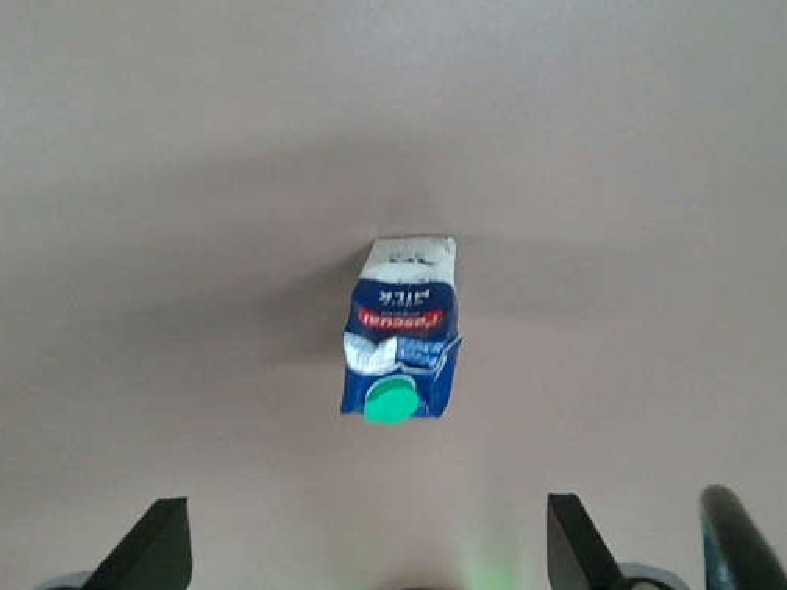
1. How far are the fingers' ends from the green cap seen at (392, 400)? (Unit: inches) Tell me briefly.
Looks like 8.5 inches.
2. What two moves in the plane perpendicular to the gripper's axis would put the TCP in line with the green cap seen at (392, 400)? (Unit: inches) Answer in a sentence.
It's 0.1 inches to the right and 1.5 inches down.
